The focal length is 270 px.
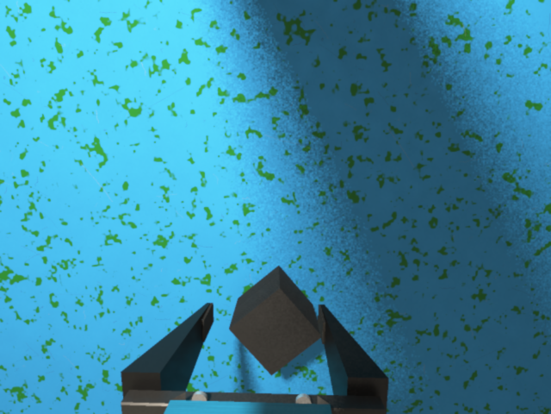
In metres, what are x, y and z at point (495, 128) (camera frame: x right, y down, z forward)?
(0.160, -0.057, 0.195)

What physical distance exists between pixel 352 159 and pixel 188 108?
125 millimetres

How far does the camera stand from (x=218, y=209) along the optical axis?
20.2 cm

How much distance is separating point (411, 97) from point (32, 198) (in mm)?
289

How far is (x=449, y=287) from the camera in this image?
0.690 ft

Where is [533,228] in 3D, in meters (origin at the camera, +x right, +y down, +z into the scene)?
(0.197, 0.017, 0.205)

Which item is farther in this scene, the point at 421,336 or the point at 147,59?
the point at 421,336

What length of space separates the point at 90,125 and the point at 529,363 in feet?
1.28

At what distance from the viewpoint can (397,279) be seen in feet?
0.69

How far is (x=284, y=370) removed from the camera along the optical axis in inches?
8.62

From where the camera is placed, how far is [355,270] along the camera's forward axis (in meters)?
0.21

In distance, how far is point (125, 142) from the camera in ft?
0.64

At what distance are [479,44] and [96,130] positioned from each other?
0.918ft

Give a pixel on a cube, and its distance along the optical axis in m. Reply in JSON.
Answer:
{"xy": [275, 321], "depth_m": 0.169}

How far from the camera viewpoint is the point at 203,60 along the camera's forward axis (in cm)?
18.9

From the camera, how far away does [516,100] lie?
0.633 ft

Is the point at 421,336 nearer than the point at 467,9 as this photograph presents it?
No
